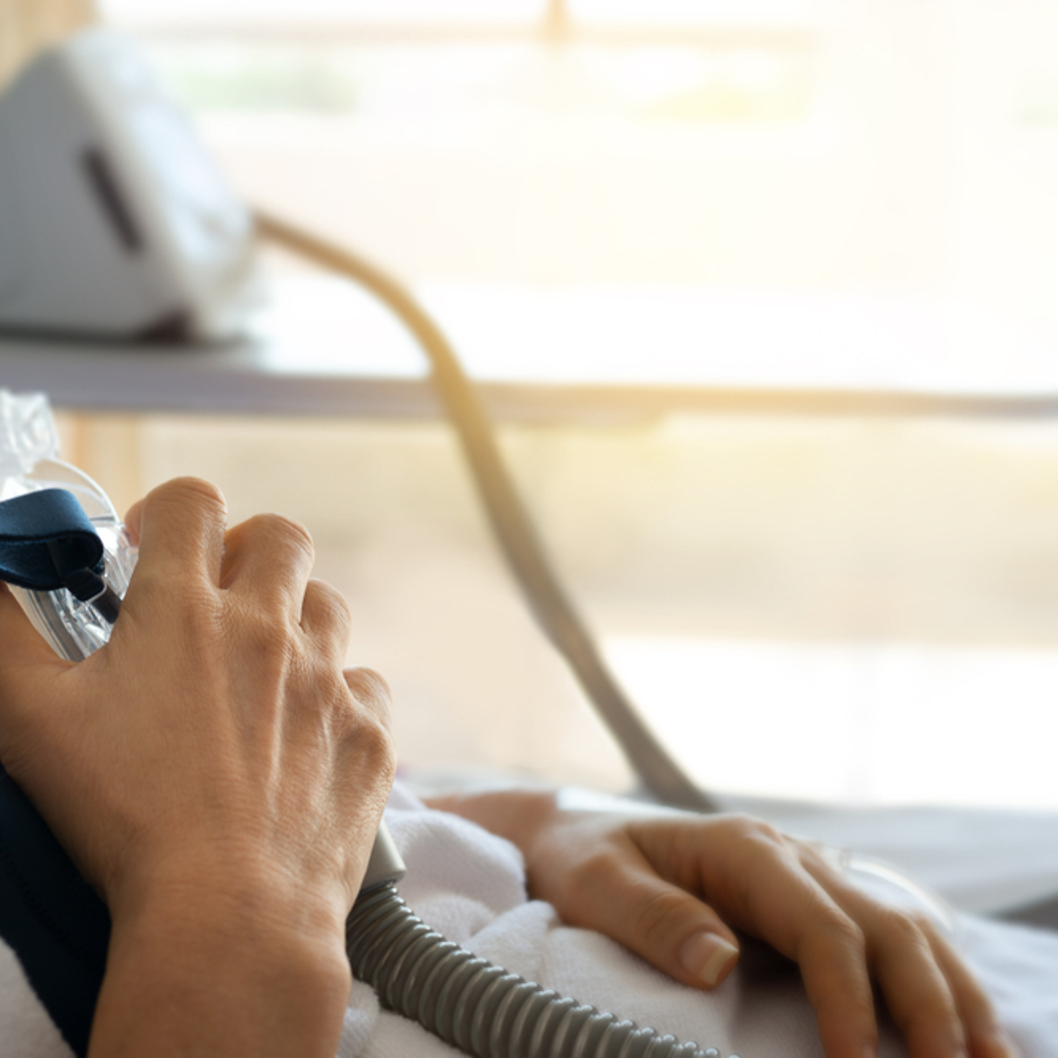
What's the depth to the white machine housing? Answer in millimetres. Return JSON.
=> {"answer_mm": 978}
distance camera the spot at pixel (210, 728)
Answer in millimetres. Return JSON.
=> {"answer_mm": 406}
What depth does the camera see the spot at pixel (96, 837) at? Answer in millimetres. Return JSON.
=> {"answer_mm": 403}
